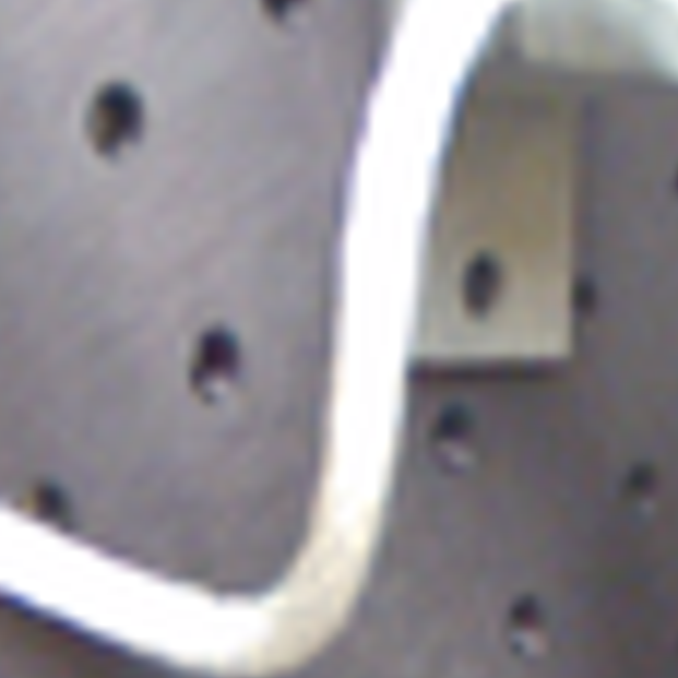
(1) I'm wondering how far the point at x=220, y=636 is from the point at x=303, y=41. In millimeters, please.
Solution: 54
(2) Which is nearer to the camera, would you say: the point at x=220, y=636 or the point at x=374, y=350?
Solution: point at x=374, y=350
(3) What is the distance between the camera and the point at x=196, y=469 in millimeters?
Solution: 148
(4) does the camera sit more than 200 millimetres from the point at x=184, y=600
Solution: no
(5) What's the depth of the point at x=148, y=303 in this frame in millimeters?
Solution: 143
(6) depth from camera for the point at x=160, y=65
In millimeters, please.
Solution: 141
